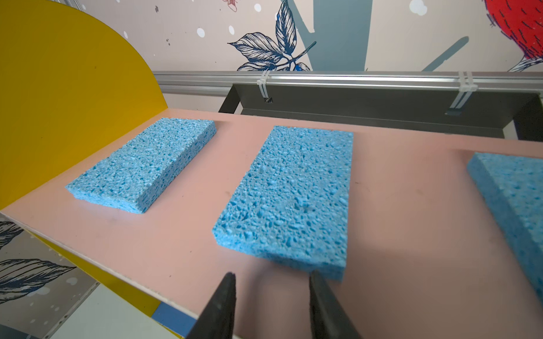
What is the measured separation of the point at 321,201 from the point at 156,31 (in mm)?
501

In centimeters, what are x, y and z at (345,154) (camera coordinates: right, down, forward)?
(5.8, -1.1, 15.6)

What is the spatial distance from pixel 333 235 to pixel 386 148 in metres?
0.118

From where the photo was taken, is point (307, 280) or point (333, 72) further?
point (333, 72)

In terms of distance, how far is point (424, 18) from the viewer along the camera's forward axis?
0.864 ft

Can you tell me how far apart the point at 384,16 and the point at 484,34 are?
0.406ft

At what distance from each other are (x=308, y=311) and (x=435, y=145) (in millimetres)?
176

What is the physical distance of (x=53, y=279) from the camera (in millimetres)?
509

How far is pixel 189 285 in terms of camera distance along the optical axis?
111 millimetres

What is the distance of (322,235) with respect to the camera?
10.6 centimetres

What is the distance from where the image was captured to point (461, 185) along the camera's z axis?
0.142 meters

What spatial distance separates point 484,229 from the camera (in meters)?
0.117

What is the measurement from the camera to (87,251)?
134mm

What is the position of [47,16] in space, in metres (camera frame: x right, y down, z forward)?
(-0.204, -0.130, 0.179)

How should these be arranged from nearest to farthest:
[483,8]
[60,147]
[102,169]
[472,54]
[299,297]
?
[299,297] → [102,169] → [60,147] → [483,8] → [472,54]

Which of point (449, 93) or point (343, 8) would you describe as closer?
point (449, 93)

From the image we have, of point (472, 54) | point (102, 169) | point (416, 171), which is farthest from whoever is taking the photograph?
point (472, 54)

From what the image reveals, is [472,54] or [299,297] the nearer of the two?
[299,297]

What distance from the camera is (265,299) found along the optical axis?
102 millimetres

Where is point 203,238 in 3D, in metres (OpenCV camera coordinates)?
(-0.045, 0.043, 0.132)

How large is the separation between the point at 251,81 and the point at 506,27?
1.124 ft

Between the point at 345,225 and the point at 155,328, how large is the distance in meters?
0.557

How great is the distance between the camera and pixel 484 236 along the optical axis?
114mm
